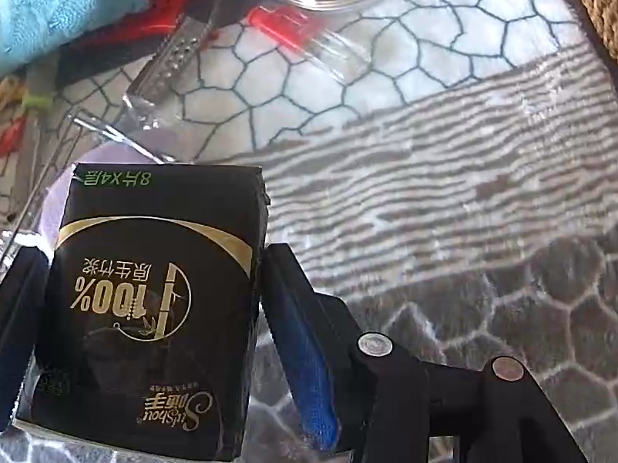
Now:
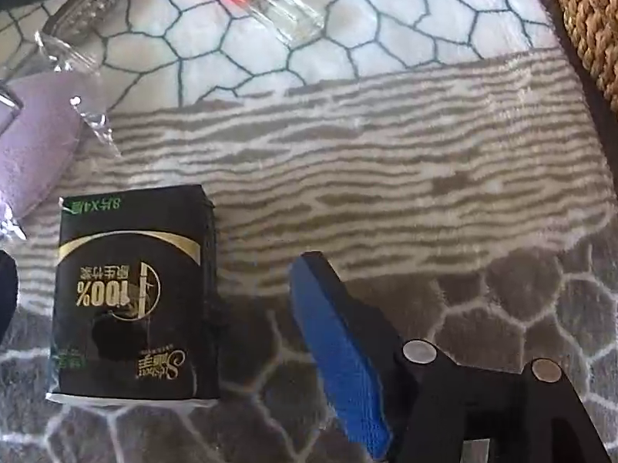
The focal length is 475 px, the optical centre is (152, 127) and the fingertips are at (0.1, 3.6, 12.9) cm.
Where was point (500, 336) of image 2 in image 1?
[547, 319]
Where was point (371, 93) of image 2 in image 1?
[417, 116]
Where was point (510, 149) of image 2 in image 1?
[545, 147]
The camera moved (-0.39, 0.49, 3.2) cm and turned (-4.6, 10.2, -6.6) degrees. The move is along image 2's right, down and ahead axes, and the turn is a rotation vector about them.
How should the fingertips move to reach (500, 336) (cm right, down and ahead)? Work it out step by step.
In image 1: (547, 319)
Lens distortion: too large to triangulate
Depth by eye ≈ 12.1 cm
Right of the camera ≈ 12.2 cm
Down from the camera ≈ 7.3 cm
From the fingertips = (right, down, depth) − fingertips = (12.2, 7.3, 12.1) − (0.1, 3.6, 12.9) = (12.1, 3.7, -0.8) cm
Between the fingers? no
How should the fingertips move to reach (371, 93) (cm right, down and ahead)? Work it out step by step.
In image 1: (417, 116)
Lens distortion: too large to triangulate
Depth by eye ≈ 18.7 cm
Right of the camera ≈ 9.3 cm
Down from the camera ≈ -1.4 cm
From the fingertips = (right, down, depth) − fingertips = (9.3, -1.4, 18.7) − (0.1, 3.6, 12.9) = (9.2, -5.0, 5.8) cm
Between the fingers? no
